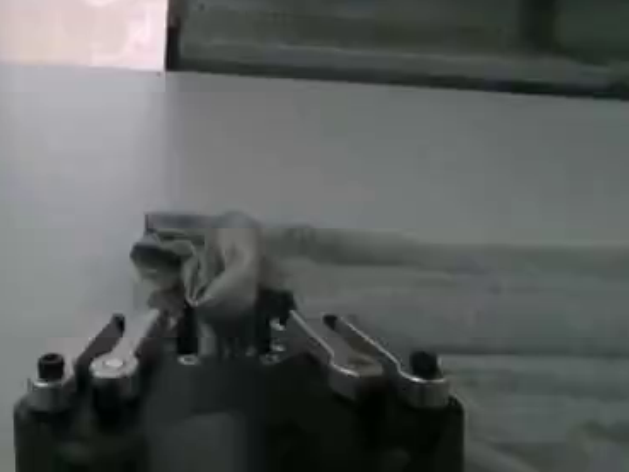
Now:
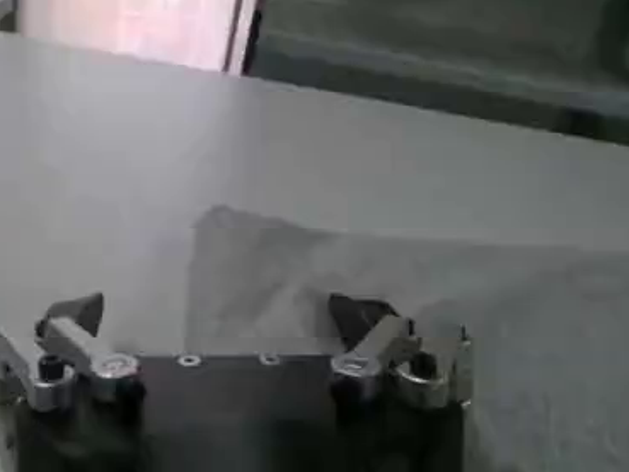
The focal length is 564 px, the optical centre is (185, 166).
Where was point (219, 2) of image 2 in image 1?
[155, 24]
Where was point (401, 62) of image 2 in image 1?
[325, 54]
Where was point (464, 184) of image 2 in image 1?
[326, 136]
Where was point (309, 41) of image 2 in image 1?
[232, 45]
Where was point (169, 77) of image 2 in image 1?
[45, 75]
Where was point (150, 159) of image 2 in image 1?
out of view
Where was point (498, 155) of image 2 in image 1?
[375, 111]
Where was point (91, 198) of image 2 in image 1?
out of view
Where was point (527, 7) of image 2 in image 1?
out of view
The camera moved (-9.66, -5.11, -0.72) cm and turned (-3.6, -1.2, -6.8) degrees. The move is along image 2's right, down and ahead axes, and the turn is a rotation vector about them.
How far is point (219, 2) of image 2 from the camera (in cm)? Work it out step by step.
In image 1: (155, 24)
Lens distortion: small
Corrected for the turn = (155, 24) rotated by (3.6, 1.2, 6.8) degrees = (186, -16)
Shift in x = 186 - 219 = -33 px
Pixels from centre = 186 - 185 = 1 px
Depth = (focal length * move right - pixels from centre * move ahead) / shift = (564 * (-9.66) - 1 * (-0.72)) / (-33) = (-5448.24 - (-0.72)) / (-33) = -5447.52 / (-33) = 165.1 cm
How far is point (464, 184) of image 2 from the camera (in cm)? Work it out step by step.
In image 1: (326, 136)
Lens distortion: small
Corrected for the turn = (326, 136) rotated by (3.6, 1.2, 6.8) degrees = (344, 118)
Shift in x = 344 - 464 = -120 px
Pixels from centre = 344 - 185 = 159 px
Depth = (focal length * move right - pixels from centre * move ahead) / shift = (564 * (-9.66) - 159 * (-0.72)) / (-120) = (-5448.24 - (-114.48)) / (-120) = -5333.76 / (-120) = 44.4 cm
